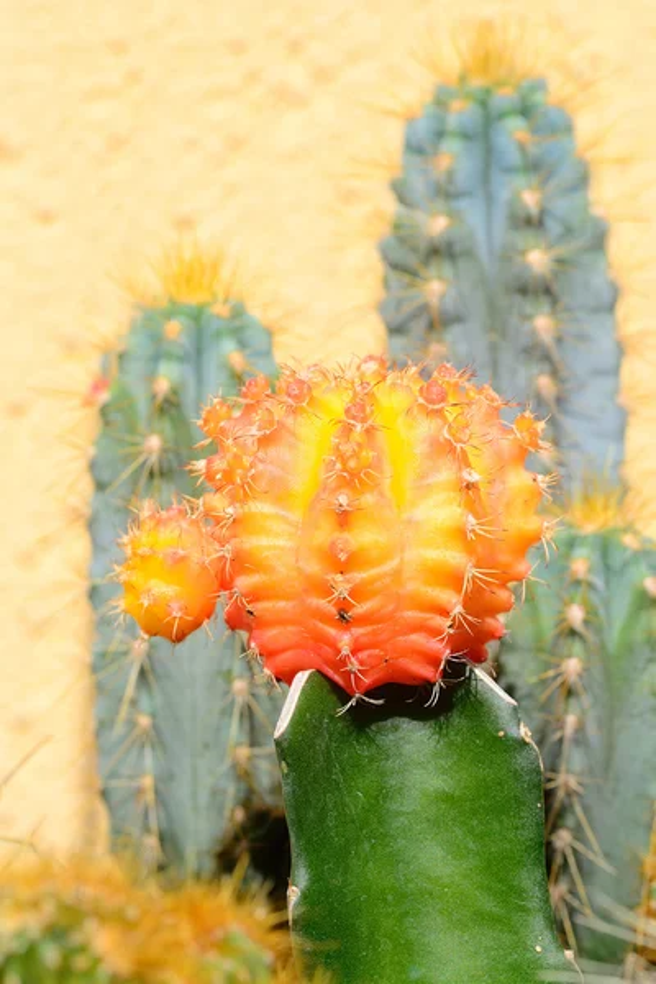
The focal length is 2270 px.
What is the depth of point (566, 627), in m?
0.375
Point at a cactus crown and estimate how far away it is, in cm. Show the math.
Location: (369, 519)
Edges: (136, 535), (537, 505)
Size in the image = sqrt((537 - 136)^2 + (535 - 505)^2) = 402 px
True size: about 5.3 cm
Distance from the camera = focal length * true size / size in the image = 2270 * 5.3 / 402 = 29.9 cm
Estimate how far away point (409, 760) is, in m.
0.307
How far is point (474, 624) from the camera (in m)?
0.307
